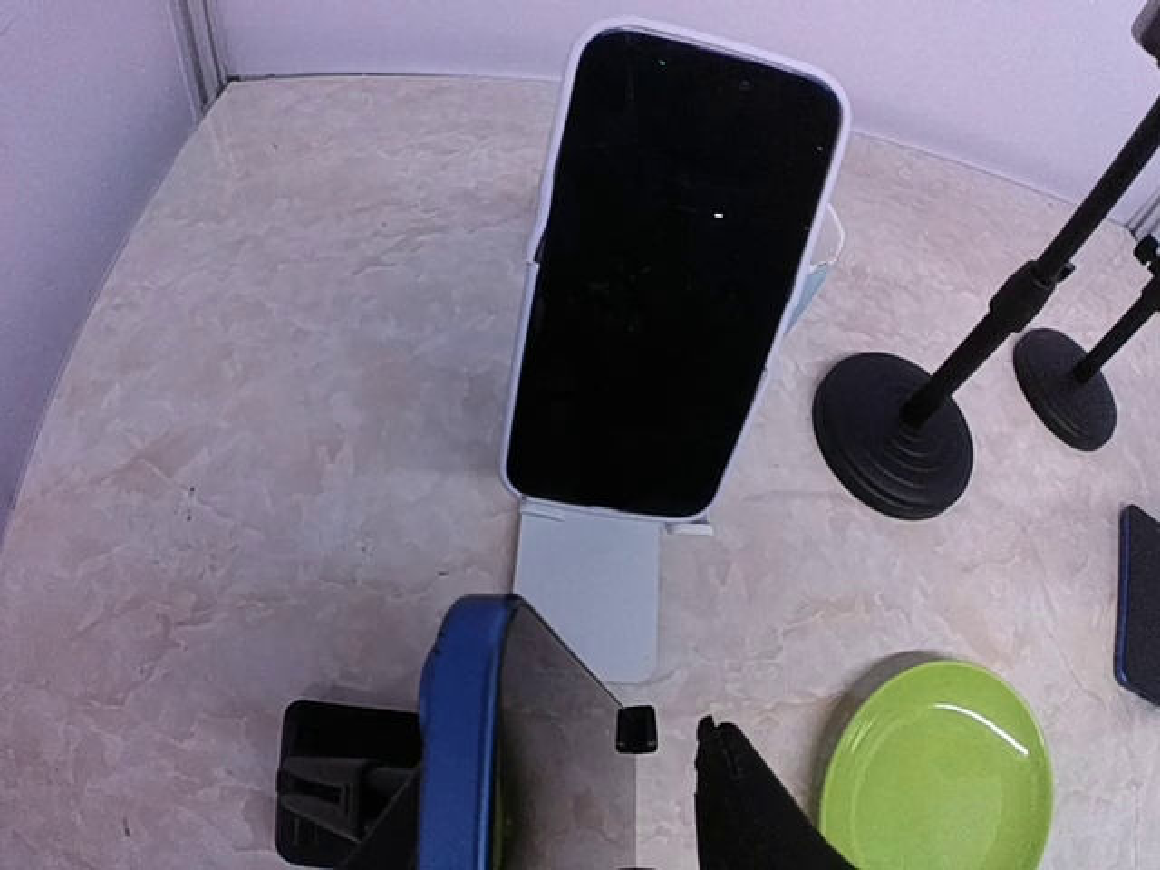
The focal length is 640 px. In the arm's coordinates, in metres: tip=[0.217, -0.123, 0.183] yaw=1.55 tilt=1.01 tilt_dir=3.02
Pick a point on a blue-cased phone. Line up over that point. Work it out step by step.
Blue-cased phone: pixel (475, 744)
Spot straight below the gripper: (521, 775)
Error right in the image ≈ -0.018 m
Error up in the image ≈ -0.001 m
Image right, in the arm's axes = (cos(yaw), sin(yaw)) = (cos(1.55), sin(1.55)) = (0.021, 1.000)
Image up, in the arm's axes = (-sin(yaw), cos(yaw)) = (-1.000, 0.021)
Move = error right × image right + error up × image up = -0.018 × (0.021, 1.000) + (-0.001) × (-1.000, 0.021) = (0.001, -0.018) m
New position = tip + move = (0.217, -0.123) + (0.001, -0.018) = (0.218, -0.141) m
Distance to move = √(0.001² + (-0.018)²) = 0.018 m
Lined up before the move (within 0.02 m)? 0.018 < 0.02, so yes
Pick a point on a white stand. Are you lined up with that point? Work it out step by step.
White stand: pixel (584, 608)
Spot straight below the gripper: (521, 775)
Error right in the image ≈ 0.026 m
Error up in the image ≈ 0.076 m
Image right, in the arm's axes = (cos(yaw), sin(yaw)) = (cos(1.55), sin(1.55)) = (0.021, 1.000)
Image up, in the arm's axes = (-sin(yaw), cos(yaw)) = (-1.000, 0.021)
Move = error right × image right + error up × image up = 0.026 × (0.021, 1.000) + 0.076 × (-1.000, 0.021) = (-0.075, 0.028) m
New position = tip + move = (0.217, -0.123) + (-0.075, 0.028) = (0.142, -0.095) m
Distance to move = √((-0.075)² + 0.028²) = 0.080 m
Lined up (within 0.02 m)? 0.080 ≥ 0.02, so no
